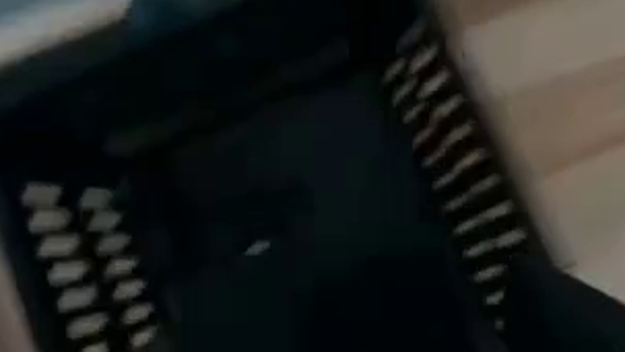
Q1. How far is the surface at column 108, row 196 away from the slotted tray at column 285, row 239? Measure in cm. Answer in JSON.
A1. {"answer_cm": 5.2}

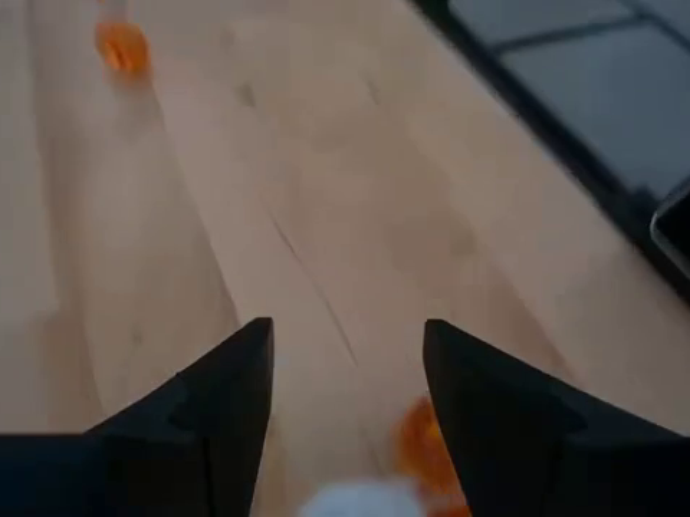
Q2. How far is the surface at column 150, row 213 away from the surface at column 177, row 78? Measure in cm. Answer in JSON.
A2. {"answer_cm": 8.1}

